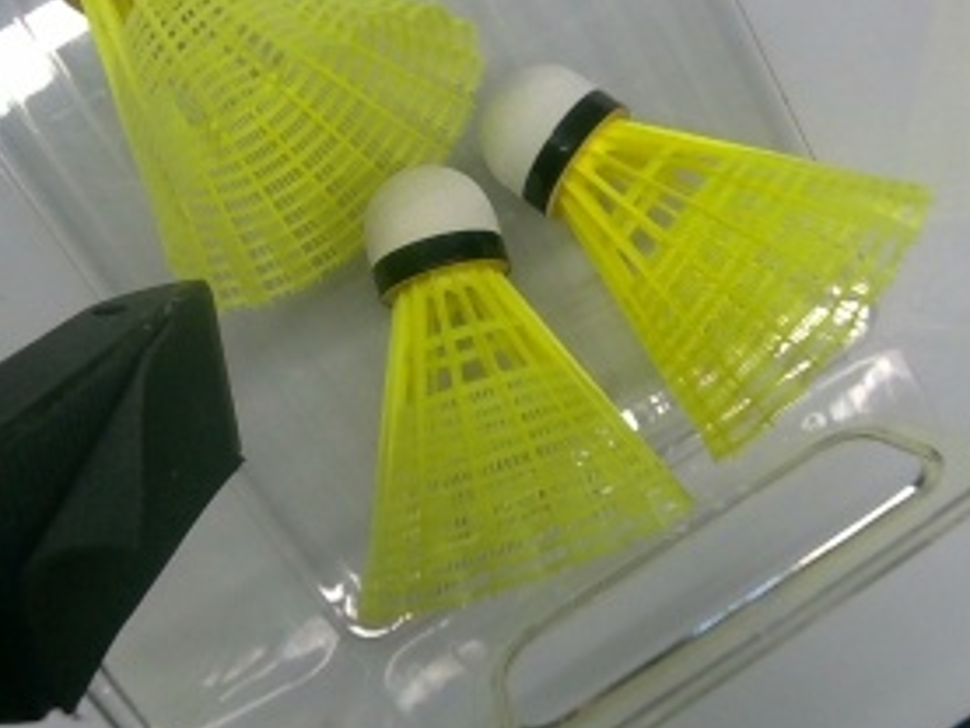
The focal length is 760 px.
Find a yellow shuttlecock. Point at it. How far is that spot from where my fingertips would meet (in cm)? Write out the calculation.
Where the fingertips would meet: pixel (608, 324), depth ≈ 10.8 cm
Yellow shuttlecock: pixel (292, 75), depth ≈ 14.0 cm
Forward = object depth - fingertip depth = 14.0 - 10.8 = 3.2 cm
Right of the fingertips ≈ -5.7 cm
Down from the fingertips ≈ -4.8 cm
Straight-line distance = √(forward² + right² + down²) = √(3.2² + (-5.7)² + (-4.8)²) = 8.1 cm
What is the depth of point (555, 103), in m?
0.14
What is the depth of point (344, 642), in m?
0.18
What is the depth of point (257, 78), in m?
0.14
